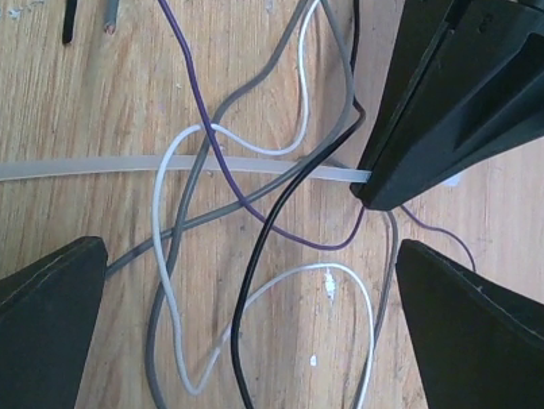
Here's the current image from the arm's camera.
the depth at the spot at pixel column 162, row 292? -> 0.175 metres
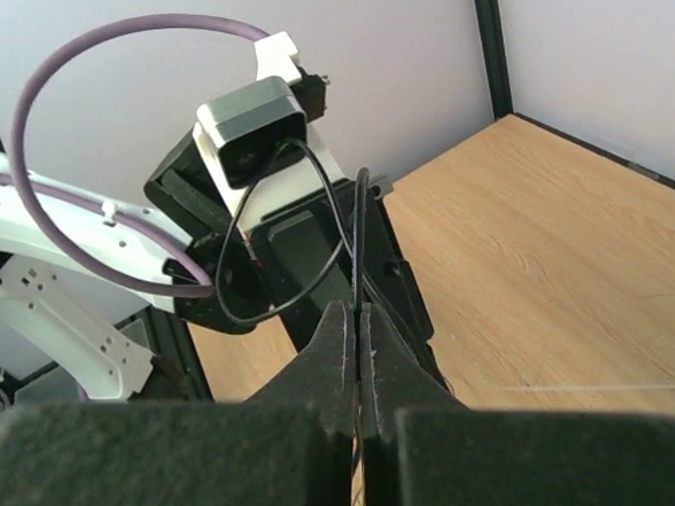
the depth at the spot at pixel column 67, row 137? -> 0.766 metres
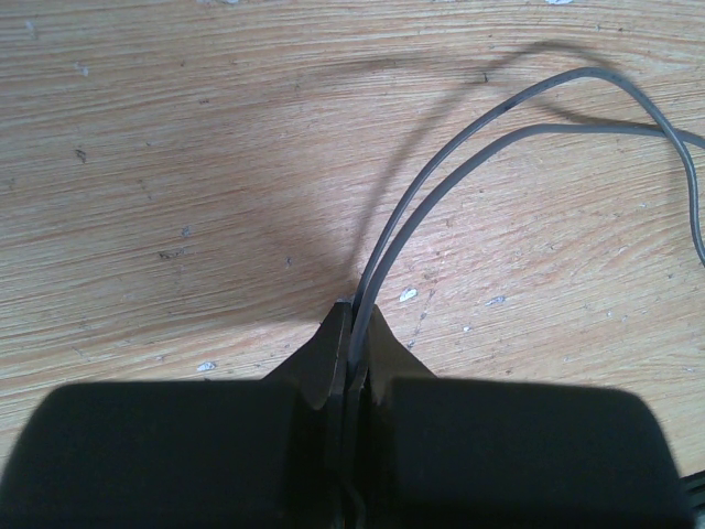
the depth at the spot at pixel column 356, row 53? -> 0.115 metres
